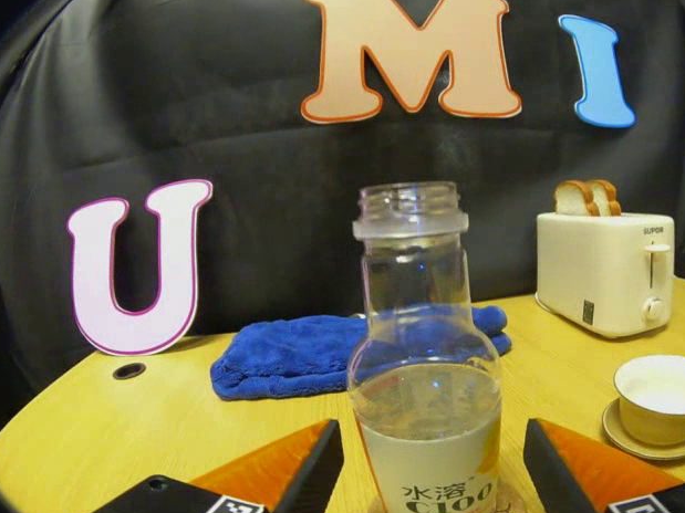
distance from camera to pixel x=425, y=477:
9.9 centimeters
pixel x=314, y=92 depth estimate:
47.5 centimeters
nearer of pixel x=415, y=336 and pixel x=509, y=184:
pixel x=415, y=336
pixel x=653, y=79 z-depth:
41.0 centimeters
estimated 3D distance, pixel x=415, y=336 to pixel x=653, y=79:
77.7 centimeters
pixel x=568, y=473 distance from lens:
7.3 centimeters
